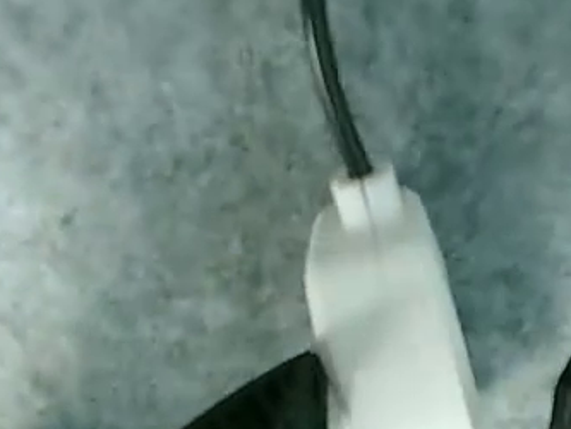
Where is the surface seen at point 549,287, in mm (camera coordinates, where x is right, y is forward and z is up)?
(45, 129, -13)

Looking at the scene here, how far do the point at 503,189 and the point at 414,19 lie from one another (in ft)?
0.102

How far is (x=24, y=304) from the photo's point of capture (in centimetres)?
15.0

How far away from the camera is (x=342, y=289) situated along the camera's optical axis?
0.388 feet

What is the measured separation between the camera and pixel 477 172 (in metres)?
0.123

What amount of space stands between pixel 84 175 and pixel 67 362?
40 millimetres

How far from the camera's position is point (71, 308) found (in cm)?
14.9

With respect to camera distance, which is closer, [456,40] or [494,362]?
[456,40]

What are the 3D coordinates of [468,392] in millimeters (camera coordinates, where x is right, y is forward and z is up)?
(29, 119, -28)

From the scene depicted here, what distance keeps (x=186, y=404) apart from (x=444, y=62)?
83 mm

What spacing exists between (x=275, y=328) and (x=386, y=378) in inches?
1.17

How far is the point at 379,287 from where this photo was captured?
0.116 metres

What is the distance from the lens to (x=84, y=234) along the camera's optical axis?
5.55 inches

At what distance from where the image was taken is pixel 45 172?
13.7 cm

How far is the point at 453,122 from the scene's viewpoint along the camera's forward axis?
0.120 meters

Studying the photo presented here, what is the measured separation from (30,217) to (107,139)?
0.071ft

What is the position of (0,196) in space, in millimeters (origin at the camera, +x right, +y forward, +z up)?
(-48, 141, 3)

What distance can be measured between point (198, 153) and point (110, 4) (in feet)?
0.085

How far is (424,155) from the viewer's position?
0.404ft

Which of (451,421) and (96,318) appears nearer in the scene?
(451,421)

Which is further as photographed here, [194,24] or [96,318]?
[96,318]
